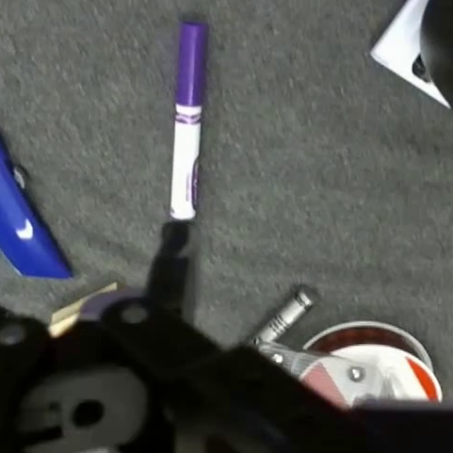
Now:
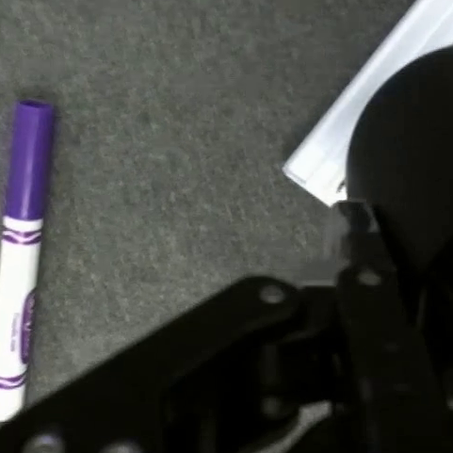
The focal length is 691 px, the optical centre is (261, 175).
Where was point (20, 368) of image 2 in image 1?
[192, 213]
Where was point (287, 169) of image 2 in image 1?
[374, 53]
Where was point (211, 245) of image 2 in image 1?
[320, 116]
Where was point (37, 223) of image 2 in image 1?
[198, 109]
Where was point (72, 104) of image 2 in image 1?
[217, 21]
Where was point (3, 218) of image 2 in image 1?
[175, 107]
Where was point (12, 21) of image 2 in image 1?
out of view
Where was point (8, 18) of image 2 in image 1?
out of view
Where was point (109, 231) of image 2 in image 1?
[248, 111]
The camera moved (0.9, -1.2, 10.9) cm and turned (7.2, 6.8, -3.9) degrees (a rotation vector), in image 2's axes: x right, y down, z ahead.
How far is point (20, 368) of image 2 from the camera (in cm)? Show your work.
In image 1: (192, 213)
Lens distortion: small
Without the rotation = (192, 213) rotated by (-7.2, -6.8, 3.9) degrees = (101, 295)
Parallax in x = 101 - 20 = 81 px
Pixels from centre = 101 - 261 = -160 px
Depth = (focal length * move right - pixels from centre * move ahead) / parallax = (691 * 0.9 - (-160) * 10.9) / 81 = (621.9 - (-1744)) / 81 = 2365.9 / 81 = 29.2 cm
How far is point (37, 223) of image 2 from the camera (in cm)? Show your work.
In image 1: (198, 109)
Lens distortion: small
Without the rotation = (198, 109) rotated by (-7.2, -6.8, 3.9) degrees = (116, 189)
Parallax in x = 116 - 37 = 79 px
Pixels from centre = 116 - 261 = -145 px
Depth = (focal length * move right - pixels from centre * move ahead) / parallax = (691 * 0.9 - (-145) * 10.9) / 79 = (621.9 - (-1580.5)) / 79 = 2202.4 / 79 = 27.9 cm
